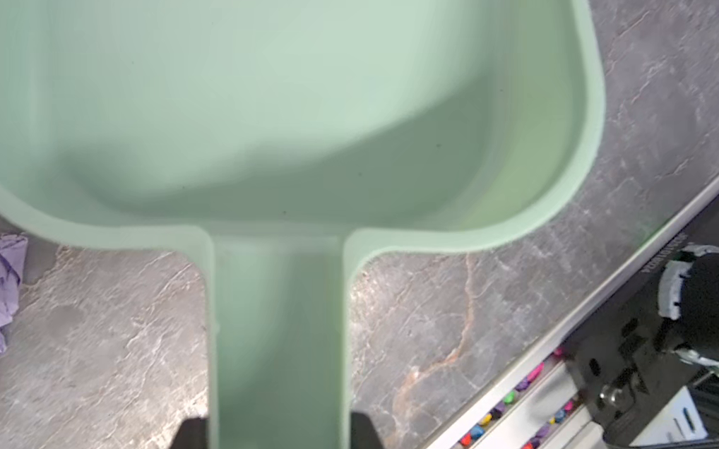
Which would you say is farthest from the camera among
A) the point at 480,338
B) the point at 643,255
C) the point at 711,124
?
the point at 711,124

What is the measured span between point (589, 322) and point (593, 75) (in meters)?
0.253

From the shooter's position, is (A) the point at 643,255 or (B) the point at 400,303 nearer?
(B) the point at 400,303

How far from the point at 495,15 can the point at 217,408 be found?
0.375 ft

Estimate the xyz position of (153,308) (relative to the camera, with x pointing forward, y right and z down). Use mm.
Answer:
(213, -96, 36)

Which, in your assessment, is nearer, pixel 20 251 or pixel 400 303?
pixel 20 251

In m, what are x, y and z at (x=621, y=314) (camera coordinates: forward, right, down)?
(0.337, 0.154, 0.049)

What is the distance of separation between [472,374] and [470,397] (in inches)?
0.48

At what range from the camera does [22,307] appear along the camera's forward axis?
18.7 centimetres

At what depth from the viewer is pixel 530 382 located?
0.319 metres

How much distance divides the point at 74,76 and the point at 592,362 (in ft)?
1.076

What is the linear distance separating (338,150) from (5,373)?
177 millimetres

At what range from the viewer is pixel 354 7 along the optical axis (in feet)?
0.406

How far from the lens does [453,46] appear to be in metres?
0.131

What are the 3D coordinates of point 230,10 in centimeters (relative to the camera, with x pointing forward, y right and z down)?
(11.5, -3.3, -5.2)

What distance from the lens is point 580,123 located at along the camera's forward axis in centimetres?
10.9

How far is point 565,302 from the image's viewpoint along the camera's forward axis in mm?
326

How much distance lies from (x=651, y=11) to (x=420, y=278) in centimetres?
24.2

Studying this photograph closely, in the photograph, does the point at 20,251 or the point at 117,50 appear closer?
the point at 117,50

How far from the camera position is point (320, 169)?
12.1 centimetres

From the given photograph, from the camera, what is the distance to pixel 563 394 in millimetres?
330

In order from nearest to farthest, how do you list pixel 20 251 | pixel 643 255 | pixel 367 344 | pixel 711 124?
1. pixel 20 251
2. pixel 367 344
3. pixel 643 255
4. pixel 711 124

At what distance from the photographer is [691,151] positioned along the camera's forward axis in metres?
0.375
